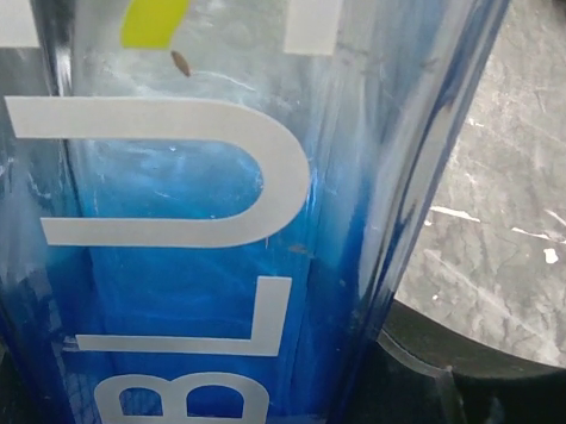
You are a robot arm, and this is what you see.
<question>Pixel x=8, y=219 closer than 100 mm to the lens?
(A) No
(B) Yes</question>
<answer>(B) Yes</answer>
<question>How far is pixel x=8, y=219 from pixel x=98, y=216?</question>
<answer>11 mm</answer>
<question>Give the 3D distance separating pixel x=129, y=273 and pixel x=443, y=204.
(A) 229 mm
(B) 705 mm
(C) 1236 mm
(D) 402 mm</question>
<answer>(A) 229 mm</answer>
<question>Say which is nearer to the lens: pixel x=423, y=187 or pixel x=47, y=396.
(A) pixel x=47, y=396
(B) pixel x=423, y=187</question>
<answer>(B) pixel x=423, y=187</answer>
